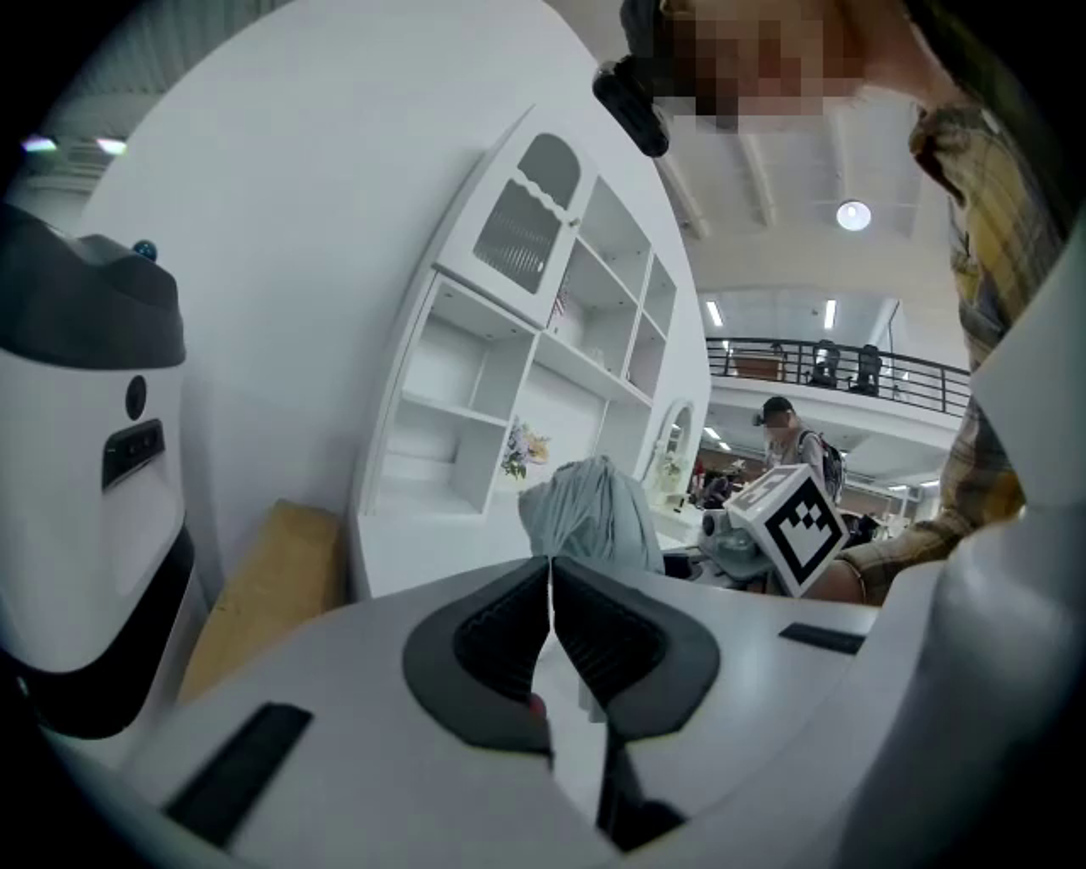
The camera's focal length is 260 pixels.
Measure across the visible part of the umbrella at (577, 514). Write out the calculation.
Physical span: about 9.7 cm
Edges: (520, 514), (652, 514)
Span in pixels = 652 - 520 = 132 px
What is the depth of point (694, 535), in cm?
129.8
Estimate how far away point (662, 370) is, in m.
1.07
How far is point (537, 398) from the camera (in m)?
0.96
